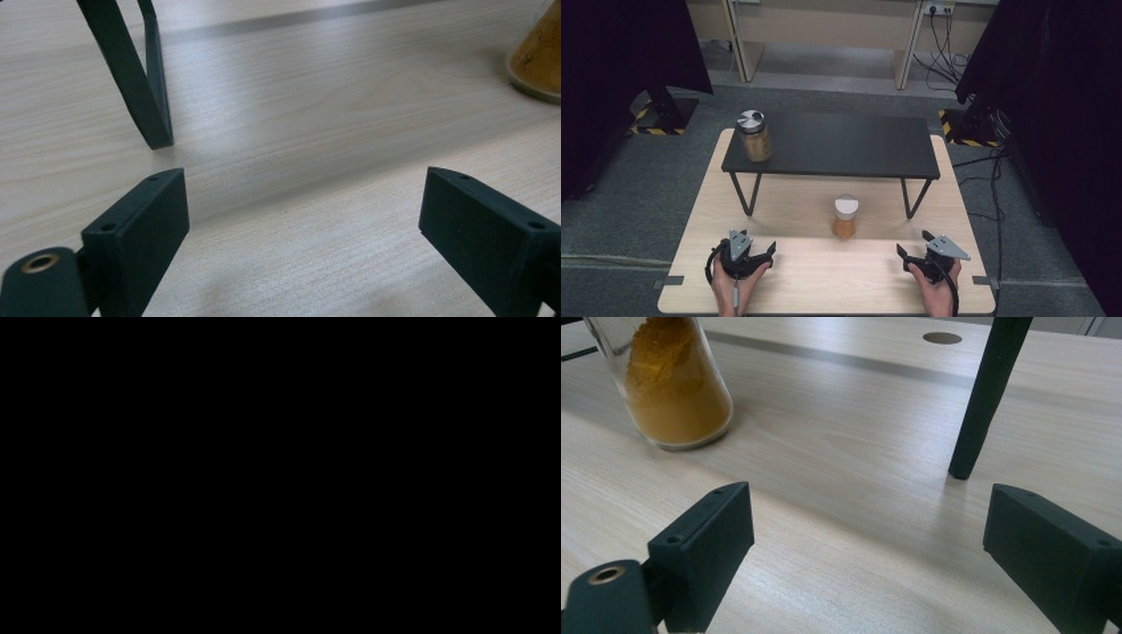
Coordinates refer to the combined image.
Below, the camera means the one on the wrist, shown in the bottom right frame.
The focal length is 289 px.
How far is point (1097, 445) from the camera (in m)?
0.203
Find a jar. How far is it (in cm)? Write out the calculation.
Pixel: (674, 382)
Opposite edges: (619, 392), (710, 349)
Size in the image = √((710 - 619)² + (392 - 349)²) = 101 px
Physical size ≈ 6.4 cm
Depth = focal length × physical size / size in the image = 289 × 6.4 / 101 = 18.3 cm
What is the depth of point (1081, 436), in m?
0.211
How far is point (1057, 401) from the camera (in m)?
0.248
